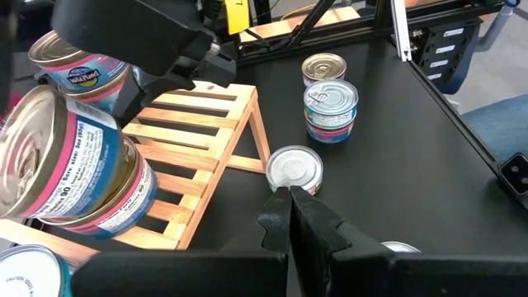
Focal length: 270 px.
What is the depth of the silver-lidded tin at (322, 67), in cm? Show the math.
Physical size ~ 8.5 cm
Edge pixels: (303, 72), (345, 62)
Size in pixels = sqrt((345 - 303)**2 + (72 - 62)**2) = 43 px
Distance = focal length * physical size / size in pixels = 270 * 8.5 / 43 = 53.4 cm
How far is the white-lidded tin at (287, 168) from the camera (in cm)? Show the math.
Physical size ~ 8.2 cm
Edge pixels: (266, 167), (322, 171)
Size in pixels = sqrt((322 - 266)**2 + (171 - 167)**2) = 56 px
Distance = focal length * physical size / size in pixels = 270 * 8.2 / 56 = 39.5 cm
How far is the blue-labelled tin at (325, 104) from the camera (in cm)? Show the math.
Physical size ~ 7.8 cm
Edge pixels: (304, 104), (356, 104)
Size in pixels = 356 - 304 = 52 px
Distance = focal length * physical size / size in pixels = 270 * 7.8 / 52 = 40.5 cm
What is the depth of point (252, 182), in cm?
43.3
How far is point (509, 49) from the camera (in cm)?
161.6
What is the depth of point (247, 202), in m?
0.41
